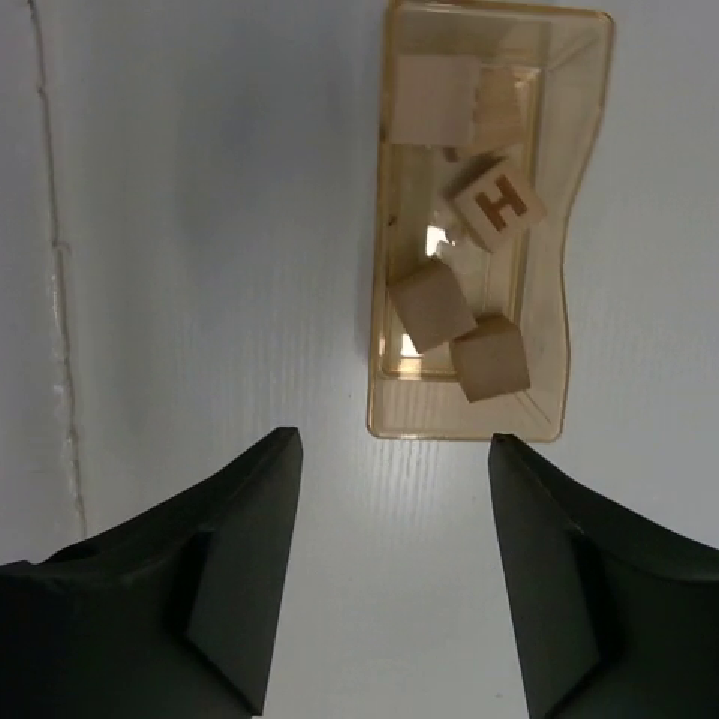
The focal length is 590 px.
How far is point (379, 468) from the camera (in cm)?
31.0
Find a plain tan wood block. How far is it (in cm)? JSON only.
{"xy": [498, 119], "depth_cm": 24.5}
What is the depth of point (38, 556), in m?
0.304
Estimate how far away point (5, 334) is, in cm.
27.5
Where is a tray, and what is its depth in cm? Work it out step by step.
Pixel: (557, 48)
Endpoints: (378, 217), (565, 225)
Size in the image = sqrt((565 - 378)^2 + (225 - 217)^2) = 187 px
True size: about 8.9 cm
Depth = focal length * true size / size in the image = 590 * 8.9 / 187 = 28.1 cm
